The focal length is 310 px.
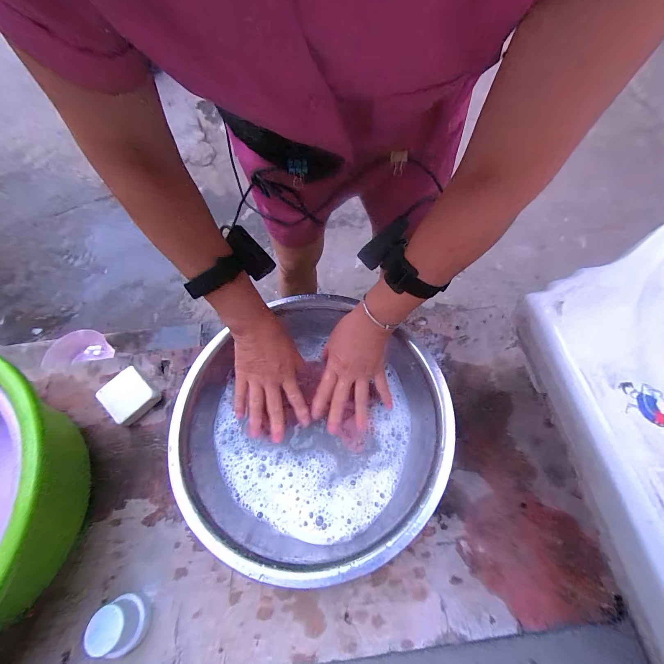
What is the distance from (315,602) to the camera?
39.0 cm

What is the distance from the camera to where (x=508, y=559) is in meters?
0.403

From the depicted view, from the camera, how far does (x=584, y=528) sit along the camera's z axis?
0.403 metres

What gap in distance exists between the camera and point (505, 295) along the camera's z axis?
1190mm

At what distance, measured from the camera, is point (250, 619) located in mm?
382

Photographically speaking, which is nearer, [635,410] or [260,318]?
[635,410]

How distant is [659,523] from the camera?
8.53 inches

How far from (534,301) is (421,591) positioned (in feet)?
1.218

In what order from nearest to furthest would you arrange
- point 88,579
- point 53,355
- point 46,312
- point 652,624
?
point 652,624 < point 88,579 < point 53,355 < point 46,312

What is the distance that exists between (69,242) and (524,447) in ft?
6.687

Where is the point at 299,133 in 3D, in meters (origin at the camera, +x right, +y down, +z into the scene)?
(-0.032, -0.192, 0.295)

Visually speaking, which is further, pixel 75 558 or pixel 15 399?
pixel 75 558

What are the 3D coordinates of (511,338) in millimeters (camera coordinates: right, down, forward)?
(323, 12, 550)

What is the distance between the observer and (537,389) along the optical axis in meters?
0.509

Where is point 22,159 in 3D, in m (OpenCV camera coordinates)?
(-1.733, -0.968, 1.710)

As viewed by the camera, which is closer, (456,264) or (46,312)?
(456,264)

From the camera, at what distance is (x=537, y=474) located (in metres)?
0.446

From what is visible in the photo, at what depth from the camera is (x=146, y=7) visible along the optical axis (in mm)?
189

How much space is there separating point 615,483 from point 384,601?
0.304 m

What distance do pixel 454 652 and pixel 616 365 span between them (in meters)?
0.349

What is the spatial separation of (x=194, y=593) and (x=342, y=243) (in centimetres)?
123.6

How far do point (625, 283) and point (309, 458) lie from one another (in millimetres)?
424

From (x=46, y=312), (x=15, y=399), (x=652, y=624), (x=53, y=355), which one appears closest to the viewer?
(x=652, y=624)
